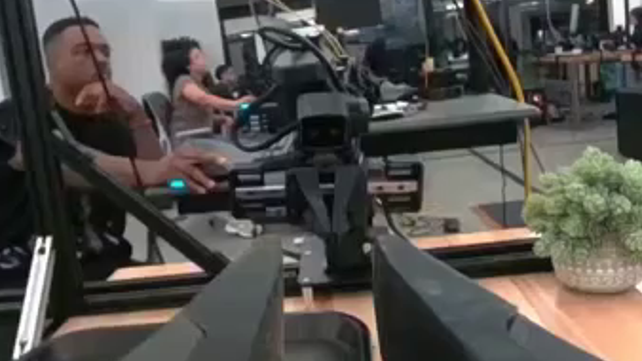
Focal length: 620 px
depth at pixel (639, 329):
58.8 centimetres.
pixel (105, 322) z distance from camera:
74.5 centimetres.
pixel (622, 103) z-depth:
454.6 centimetres.
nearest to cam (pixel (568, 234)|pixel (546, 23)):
Pixel (568, 234).
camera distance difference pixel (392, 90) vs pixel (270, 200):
98.9 centimetres.
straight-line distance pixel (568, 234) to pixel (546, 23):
533.2 centimetres.
